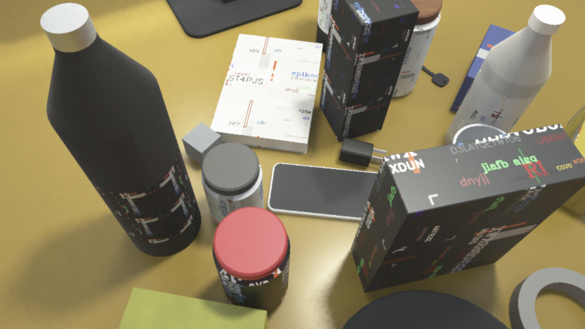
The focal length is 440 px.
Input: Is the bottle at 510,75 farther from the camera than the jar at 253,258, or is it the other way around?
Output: bottle
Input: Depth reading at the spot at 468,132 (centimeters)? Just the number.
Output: 54.7
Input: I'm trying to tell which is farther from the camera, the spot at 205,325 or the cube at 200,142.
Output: cube at 200,142
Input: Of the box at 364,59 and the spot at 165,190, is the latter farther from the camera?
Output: No
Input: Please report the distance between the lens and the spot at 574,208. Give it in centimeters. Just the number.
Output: 57.0
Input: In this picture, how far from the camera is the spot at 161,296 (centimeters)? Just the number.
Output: 43.2
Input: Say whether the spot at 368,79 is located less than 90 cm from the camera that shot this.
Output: Yes
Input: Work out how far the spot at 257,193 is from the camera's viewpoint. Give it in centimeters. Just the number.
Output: 49.7
